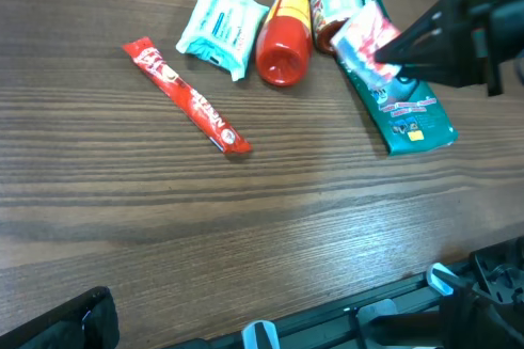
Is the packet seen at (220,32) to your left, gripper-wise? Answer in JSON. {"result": true}
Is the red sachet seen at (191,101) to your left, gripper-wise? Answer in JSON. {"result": true}
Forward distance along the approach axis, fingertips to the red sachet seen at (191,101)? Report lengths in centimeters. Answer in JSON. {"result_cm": 25.9}
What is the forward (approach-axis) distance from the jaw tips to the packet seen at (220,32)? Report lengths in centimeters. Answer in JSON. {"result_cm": 31.5}
